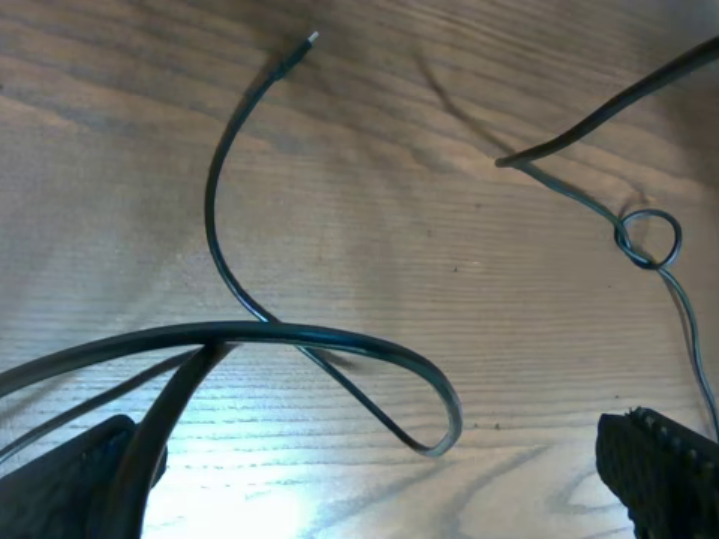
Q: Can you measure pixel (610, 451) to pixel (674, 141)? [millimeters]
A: 355 millimetres.
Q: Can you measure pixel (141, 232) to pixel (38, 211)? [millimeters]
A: 42 millimetres.
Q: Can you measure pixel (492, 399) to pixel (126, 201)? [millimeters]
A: 242 millimetres.
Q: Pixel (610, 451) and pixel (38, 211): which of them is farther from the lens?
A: Pixel (38, 211).
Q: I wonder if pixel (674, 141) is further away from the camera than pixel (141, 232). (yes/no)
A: Yes.
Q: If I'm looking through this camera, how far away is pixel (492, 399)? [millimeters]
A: 315 millimetres.
